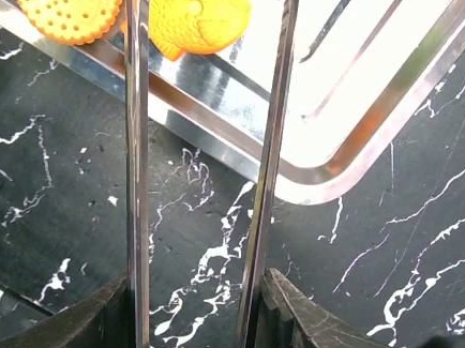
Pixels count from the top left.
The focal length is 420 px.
Supposing the image were spun a quarter turn twice, would the round orange biscuit near column 72, row 3 lie to the right or left of the orange fish-shaped cake near column 203, row 15?
right
In an unaltered print of this photo, which half, right or left, should you tell a friend to check for the round orange biscuit near column 72, row 3?
left
